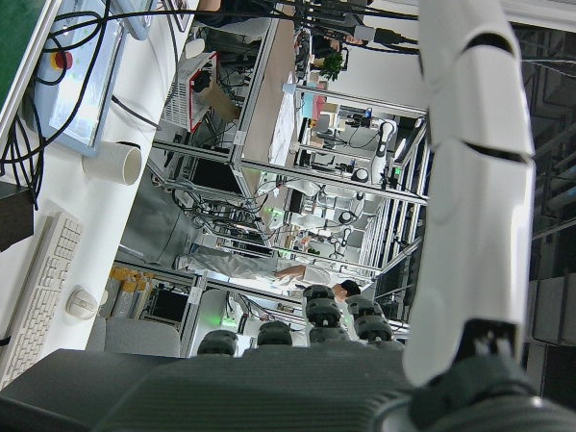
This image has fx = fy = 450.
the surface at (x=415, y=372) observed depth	9.5cm
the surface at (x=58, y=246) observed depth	87.1cm
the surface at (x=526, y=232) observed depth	8.4cm
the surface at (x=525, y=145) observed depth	8.5cm
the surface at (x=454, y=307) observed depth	8.6cm
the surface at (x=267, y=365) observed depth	11.5cm
